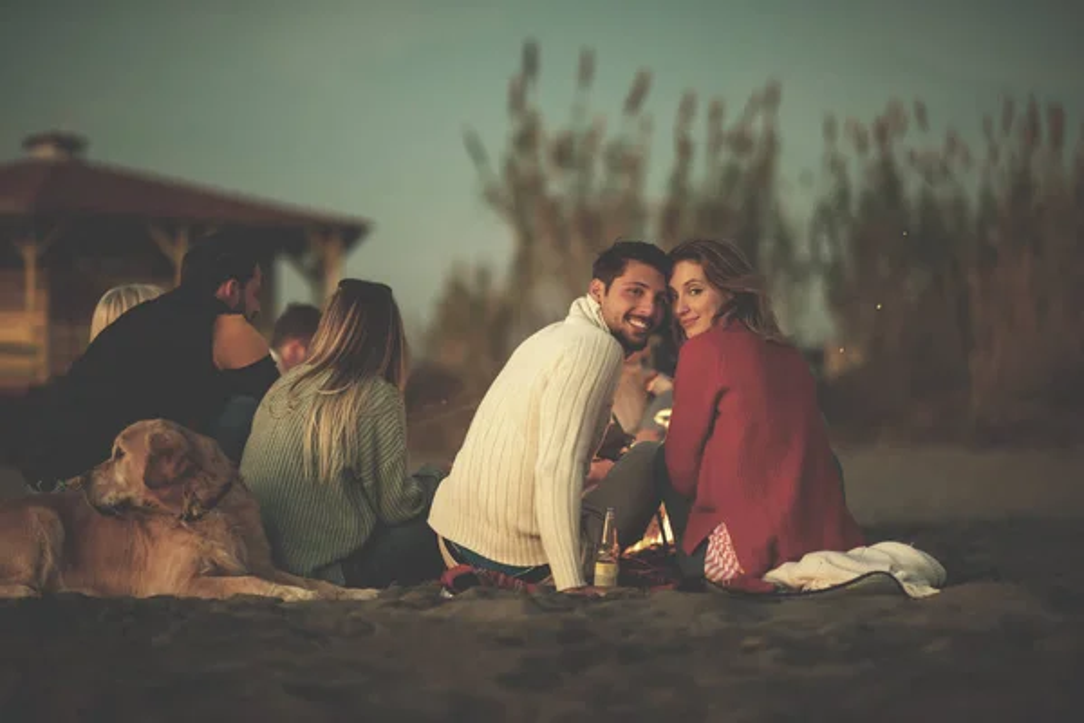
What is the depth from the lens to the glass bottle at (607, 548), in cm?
457.8
